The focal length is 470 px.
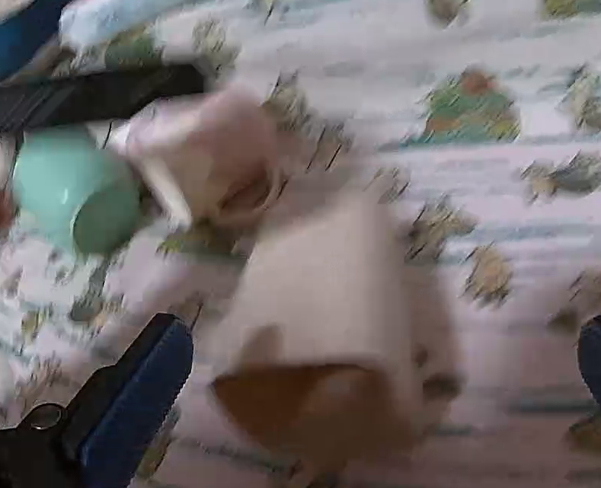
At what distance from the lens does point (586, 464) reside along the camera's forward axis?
13.3 cm

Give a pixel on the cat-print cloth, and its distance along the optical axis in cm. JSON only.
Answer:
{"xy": [577, 141], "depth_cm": 27.8}

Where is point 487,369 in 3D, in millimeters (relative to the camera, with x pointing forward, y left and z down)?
(184, -77, 56)

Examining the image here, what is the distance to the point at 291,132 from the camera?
403 mm

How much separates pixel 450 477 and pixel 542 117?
264 millimetres

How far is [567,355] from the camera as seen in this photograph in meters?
0.17

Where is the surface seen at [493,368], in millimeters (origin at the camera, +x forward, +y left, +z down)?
(182, -80, 55)

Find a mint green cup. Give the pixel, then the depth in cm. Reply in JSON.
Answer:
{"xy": [82, 194], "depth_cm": 32.7}

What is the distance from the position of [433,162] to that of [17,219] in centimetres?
52.2

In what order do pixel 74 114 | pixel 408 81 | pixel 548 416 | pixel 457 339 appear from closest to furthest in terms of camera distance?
pixel 74 114
pixel 548 416
pixel 457 339
pixel 408 81

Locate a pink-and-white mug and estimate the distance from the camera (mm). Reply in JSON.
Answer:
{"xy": [219, 156], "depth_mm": 327}

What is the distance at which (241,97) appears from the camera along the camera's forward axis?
1.113 feet

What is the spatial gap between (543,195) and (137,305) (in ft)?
0.90

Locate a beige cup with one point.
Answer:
(326,316)

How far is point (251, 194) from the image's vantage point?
0.37 meters

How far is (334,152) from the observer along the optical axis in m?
0.38

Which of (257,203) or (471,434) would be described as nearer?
(471,434)

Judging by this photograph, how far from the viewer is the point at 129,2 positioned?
351mm

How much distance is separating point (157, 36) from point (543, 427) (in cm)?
40.9

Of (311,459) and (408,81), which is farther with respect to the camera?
(408,81)

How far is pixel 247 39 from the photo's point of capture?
0.35 meters
